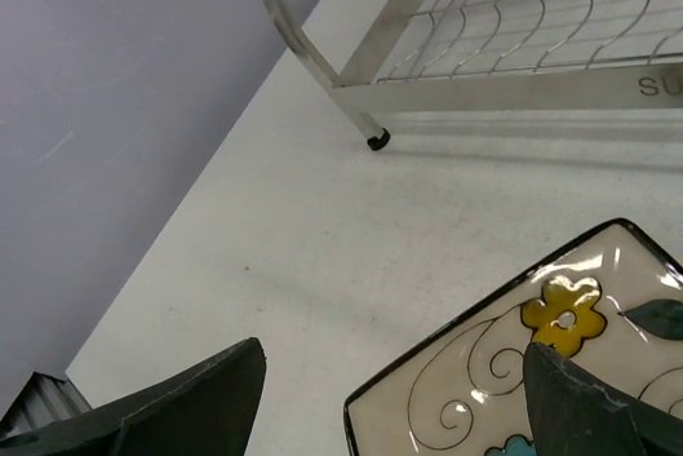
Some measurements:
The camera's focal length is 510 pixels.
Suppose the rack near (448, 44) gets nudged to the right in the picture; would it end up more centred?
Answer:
No
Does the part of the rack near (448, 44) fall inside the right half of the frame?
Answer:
Yes
